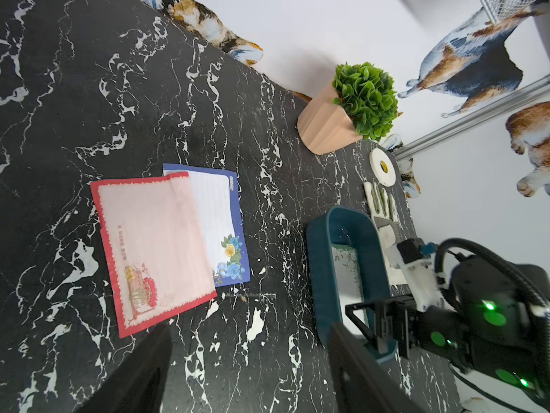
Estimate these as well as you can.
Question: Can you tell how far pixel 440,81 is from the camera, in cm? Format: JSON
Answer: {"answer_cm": 64.7}

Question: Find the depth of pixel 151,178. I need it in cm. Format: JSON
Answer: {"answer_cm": 29.8}

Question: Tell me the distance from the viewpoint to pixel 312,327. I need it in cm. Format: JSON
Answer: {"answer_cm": 40.8}

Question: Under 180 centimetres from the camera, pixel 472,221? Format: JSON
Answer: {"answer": true}

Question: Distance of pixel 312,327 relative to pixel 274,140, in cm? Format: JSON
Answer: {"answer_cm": 33.5}

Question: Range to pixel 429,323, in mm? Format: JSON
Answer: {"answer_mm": 328}

